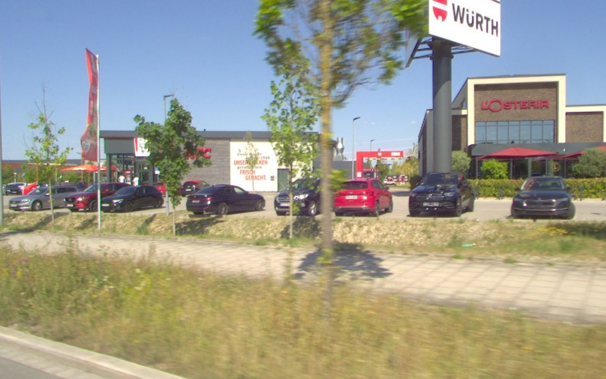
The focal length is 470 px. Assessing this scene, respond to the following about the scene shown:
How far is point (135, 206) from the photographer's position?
27.8 m

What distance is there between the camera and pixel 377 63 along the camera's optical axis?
4.77m

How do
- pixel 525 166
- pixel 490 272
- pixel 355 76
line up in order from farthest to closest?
pixel 525 166, pixel 490 272, pixel 355 76

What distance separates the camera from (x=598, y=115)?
38495mm

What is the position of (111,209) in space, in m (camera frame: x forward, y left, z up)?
(27.22, 10.90, -1.07)

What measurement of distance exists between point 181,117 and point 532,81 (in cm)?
3306

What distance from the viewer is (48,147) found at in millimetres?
21235

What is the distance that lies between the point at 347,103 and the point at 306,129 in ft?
35.8

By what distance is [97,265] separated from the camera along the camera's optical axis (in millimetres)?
6404

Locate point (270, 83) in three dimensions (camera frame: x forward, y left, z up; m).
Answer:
(14.35, 0.97, 3.10)

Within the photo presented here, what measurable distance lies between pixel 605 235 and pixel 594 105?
33.8 meters

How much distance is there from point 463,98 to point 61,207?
34524mm

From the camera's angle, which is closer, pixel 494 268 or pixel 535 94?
pixel 494 268

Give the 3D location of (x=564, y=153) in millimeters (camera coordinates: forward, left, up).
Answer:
(35166, -20033, 2609)

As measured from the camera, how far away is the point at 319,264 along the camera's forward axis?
820 cm

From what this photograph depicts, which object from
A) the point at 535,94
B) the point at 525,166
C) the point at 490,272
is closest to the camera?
the point at 490,272

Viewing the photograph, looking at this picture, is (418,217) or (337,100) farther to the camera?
(418,217)

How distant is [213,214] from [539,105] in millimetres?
30305

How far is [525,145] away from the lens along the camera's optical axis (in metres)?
35.8

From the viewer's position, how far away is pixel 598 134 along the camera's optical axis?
1516 inches

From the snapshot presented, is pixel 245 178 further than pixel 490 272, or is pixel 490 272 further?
pixel 245 178

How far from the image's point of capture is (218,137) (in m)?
48.5

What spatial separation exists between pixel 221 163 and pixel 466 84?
25.0 meters
